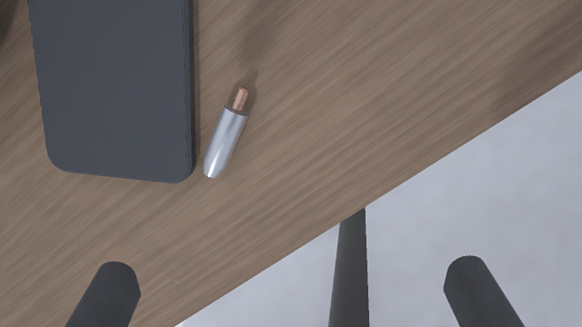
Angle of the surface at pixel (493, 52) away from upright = 90 deg
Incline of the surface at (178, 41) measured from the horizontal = 1 deg
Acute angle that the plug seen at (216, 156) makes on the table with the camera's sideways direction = 66 deg
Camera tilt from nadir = 18 deg
